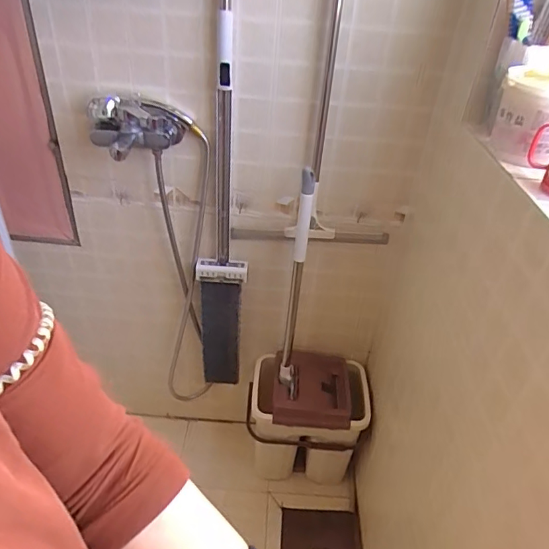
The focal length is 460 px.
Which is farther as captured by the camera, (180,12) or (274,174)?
(274,174)

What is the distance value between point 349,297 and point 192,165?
1.770ft

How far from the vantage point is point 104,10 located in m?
0.994

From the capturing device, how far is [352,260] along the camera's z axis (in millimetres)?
1174

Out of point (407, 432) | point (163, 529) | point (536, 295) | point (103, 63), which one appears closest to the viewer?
point (163, 529)

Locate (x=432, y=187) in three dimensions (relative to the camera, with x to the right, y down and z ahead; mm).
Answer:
(353, -195, 1035)

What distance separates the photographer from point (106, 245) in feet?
4.066

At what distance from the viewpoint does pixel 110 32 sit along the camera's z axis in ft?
3.311

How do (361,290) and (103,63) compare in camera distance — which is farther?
(361,290)

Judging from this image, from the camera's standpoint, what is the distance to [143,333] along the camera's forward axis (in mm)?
1382

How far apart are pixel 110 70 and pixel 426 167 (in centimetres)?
74.0

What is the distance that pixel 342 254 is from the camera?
117.1cm

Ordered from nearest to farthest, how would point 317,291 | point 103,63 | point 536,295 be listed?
point 536,295 < point 103,63 < point 317,291

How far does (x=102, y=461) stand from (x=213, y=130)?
0.847m

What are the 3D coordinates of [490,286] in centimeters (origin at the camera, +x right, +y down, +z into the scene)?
(33.8, 1.8, 72.4)

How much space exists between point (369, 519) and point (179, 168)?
103.1 cm

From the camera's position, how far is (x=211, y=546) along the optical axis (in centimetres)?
35.4

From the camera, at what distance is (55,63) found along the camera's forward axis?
3.267 feet

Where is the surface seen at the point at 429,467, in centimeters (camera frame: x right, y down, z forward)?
(35.4, 44.2, 105.6)

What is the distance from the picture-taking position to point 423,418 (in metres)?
1.113

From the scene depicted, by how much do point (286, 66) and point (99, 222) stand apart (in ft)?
2.003

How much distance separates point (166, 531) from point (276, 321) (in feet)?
3.228
